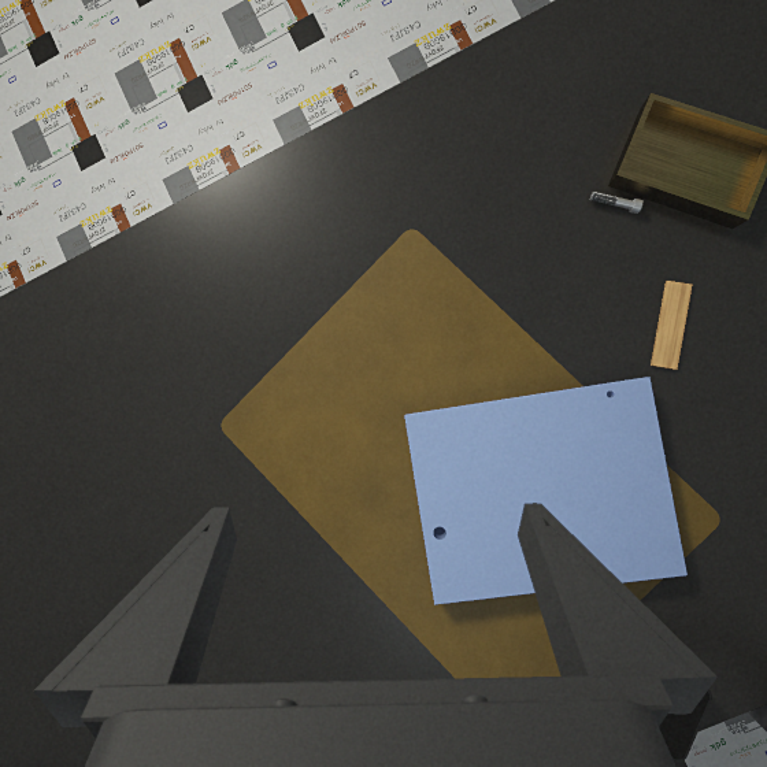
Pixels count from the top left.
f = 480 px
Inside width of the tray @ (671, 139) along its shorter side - 70 mm
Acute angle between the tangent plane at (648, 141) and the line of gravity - 90°
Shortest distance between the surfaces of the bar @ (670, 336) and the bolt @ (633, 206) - 68 mm
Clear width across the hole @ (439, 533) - 12 mm
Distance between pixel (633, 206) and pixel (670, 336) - 124 mm
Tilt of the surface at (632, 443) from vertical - 90°
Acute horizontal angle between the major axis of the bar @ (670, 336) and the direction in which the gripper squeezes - 78°
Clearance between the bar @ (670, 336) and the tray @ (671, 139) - 62 mm
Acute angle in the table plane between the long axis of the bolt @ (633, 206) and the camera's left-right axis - 16°
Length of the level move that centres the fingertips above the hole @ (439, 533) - 87 mm
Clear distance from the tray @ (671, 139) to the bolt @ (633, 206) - 6 mm
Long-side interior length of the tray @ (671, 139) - 108 mm
